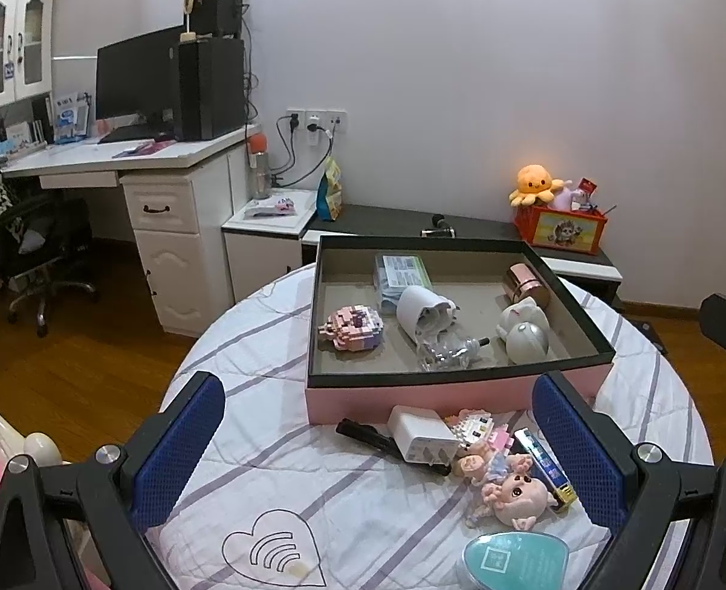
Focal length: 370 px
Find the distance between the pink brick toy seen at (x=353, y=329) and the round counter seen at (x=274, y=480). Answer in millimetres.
Roughly 165 mm
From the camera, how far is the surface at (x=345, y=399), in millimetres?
Roughly 282 mm
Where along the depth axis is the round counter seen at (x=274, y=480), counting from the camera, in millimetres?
Roughly 248 mm
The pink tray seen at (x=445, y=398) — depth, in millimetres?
Roughly 289 mm
